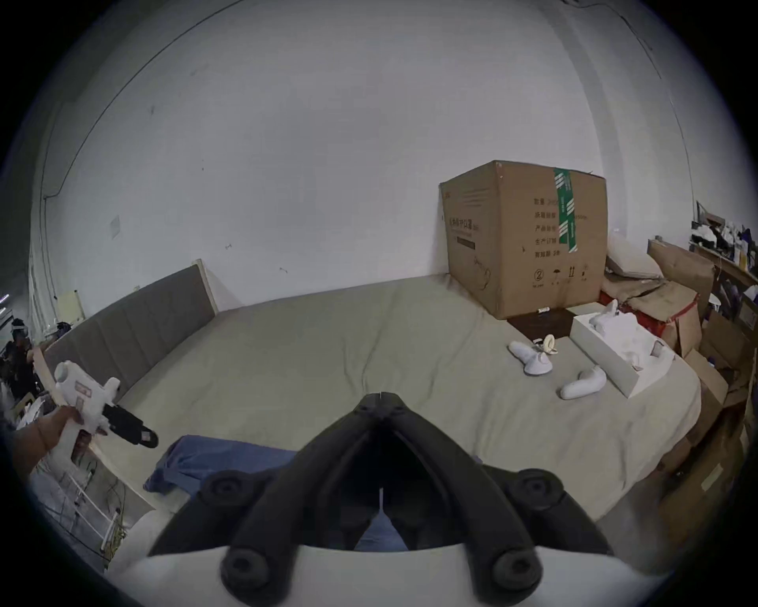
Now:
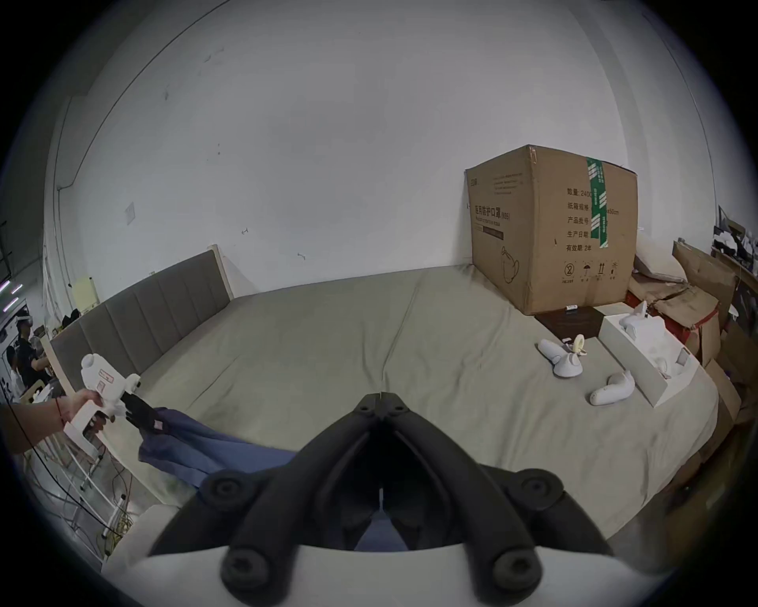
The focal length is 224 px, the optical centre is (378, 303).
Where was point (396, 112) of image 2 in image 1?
[374, 128]
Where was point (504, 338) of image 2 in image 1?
[476, 342]
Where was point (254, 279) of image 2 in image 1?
[238, 293]
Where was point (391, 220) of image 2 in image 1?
[369, 234]
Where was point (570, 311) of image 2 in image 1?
[542, 313]
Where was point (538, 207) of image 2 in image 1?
[505, 218]
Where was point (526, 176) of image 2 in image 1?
[494, 189]
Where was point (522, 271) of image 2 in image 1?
[493, 278]
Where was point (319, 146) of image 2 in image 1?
[300, 163]
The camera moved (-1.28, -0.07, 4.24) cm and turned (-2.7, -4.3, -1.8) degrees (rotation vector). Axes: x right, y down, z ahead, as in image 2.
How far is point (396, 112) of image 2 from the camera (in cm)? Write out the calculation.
Match in image 1: (374, 128)
Lens distortion: too large to triangulate
Estimated depth ≈ 85.2 cm
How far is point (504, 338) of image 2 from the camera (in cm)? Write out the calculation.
Match in image 1: (476, 342)
Lens distortion: too large to triangulate
Estimated depth ≈ 51.6 cm
